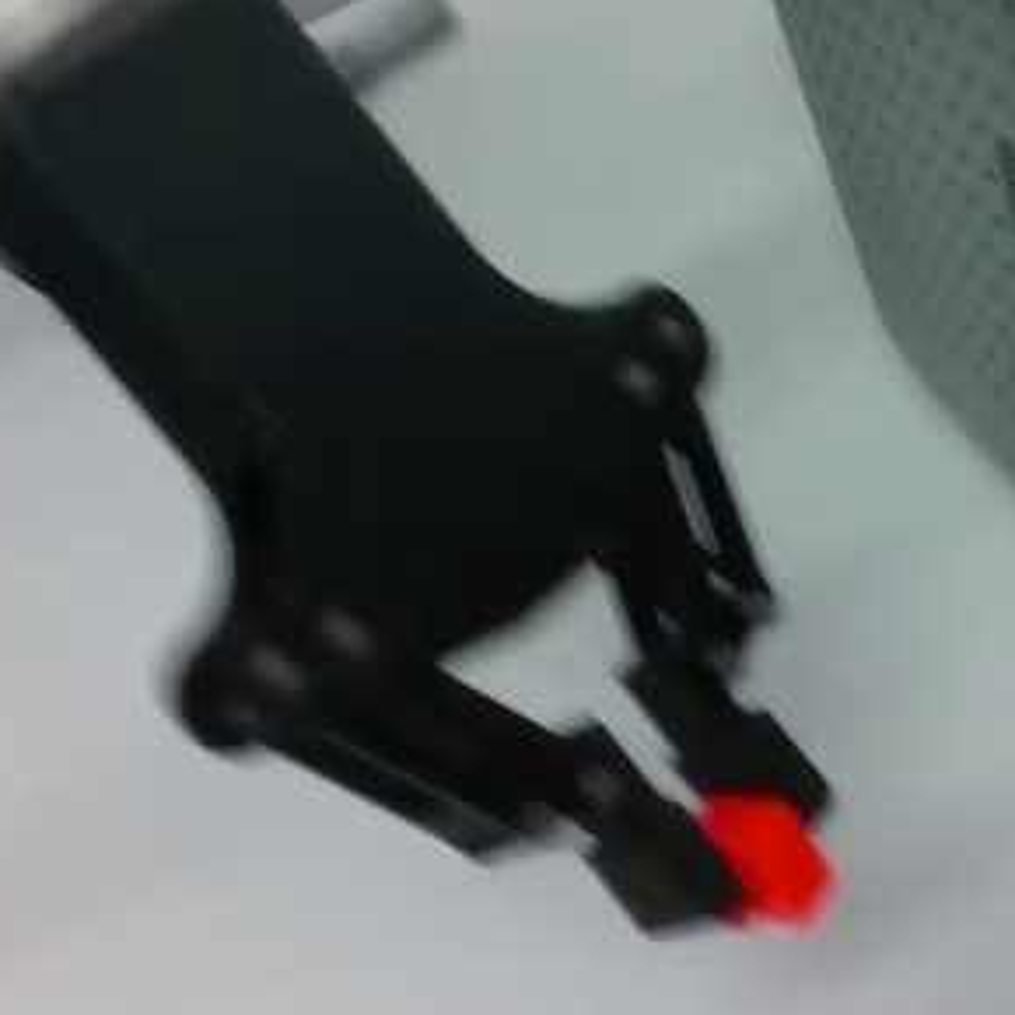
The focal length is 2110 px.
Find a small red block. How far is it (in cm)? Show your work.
Position in the image: (757, 834)
Edge pixels: (750, 796), (793, 923)
Size in the image = √((793 - 750)² + (923 - 796)²) = 134 px
True size ≈ 2.0 cm
Distance = focal length · true size / size in the image = 2110 · 2.0 / 134 = 31.5 cm
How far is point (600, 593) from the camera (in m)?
0.474
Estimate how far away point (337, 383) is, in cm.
29.0
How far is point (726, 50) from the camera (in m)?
0.655
